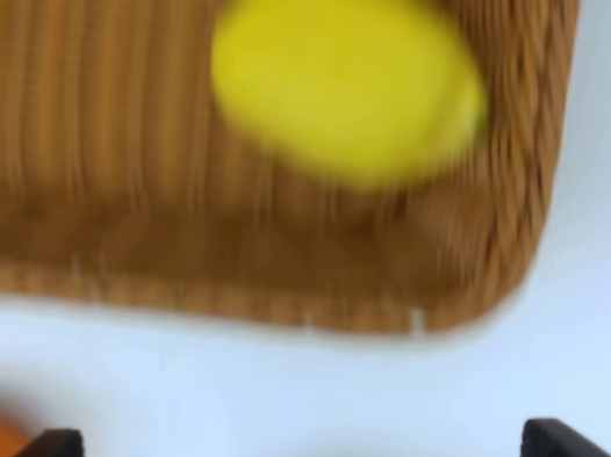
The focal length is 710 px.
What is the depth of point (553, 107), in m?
0.229
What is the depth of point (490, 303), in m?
0.236
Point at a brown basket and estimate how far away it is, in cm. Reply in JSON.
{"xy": [78, 168], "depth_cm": 29.6}
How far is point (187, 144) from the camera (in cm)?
29.1
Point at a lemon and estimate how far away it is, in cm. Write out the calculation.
Pixel: (362, 89)
Edge pixels: (216, 95), (486, 95)
Size in the image = 486 - 216 = 270 px
Real size: about 9.2 cm
Distance = focal length * real size / size in the image = 710 * 9.2 / 270 = 24.2 cm
